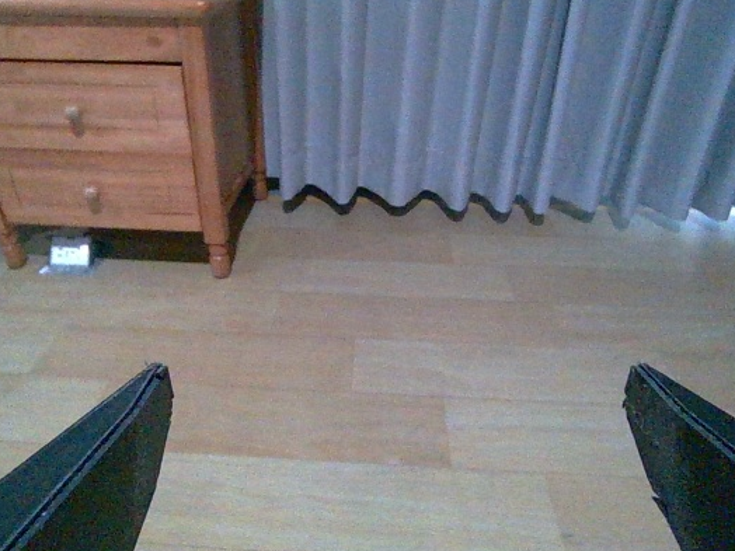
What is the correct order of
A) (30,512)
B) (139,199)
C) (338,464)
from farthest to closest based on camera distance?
1. (139,199)
2. (338,464)
3. (30,512)

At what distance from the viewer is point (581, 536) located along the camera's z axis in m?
0.664

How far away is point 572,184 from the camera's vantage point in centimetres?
128.9

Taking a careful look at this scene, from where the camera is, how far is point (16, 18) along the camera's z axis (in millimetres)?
821

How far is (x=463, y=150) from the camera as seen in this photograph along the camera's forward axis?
123.8 cm

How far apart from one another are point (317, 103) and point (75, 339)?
0.682m

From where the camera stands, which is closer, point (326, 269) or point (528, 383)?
point (528, 383)

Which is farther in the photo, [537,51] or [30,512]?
[537,51]

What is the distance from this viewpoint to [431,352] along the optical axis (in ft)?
3.040

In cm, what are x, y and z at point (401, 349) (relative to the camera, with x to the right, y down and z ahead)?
(5.6, 12.2, 92.7)

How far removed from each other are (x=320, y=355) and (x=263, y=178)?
59.5cm

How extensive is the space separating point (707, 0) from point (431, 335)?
0.830 meters

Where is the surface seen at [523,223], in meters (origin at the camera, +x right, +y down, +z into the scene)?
(0.364, -0.122, 1.310)

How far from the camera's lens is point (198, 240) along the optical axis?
1.210 metres

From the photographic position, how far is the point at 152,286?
1.055 metres

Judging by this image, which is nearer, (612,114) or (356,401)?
(356,401)

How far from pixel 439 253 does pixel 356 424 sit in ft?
1.638

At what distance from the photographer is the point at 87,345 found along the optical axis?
0.912 metres

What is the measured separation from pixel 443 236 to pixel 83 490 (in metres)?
1.200

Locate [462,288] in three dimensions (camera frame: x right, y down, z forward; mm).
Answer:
(181, 24, 1080)

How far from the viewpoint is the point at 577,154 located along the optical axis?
1.255 meters

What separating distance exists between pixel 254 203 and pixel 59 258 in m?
0.453

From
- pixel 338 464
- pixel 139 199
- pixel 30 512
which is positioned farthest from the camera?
pixel 139 199
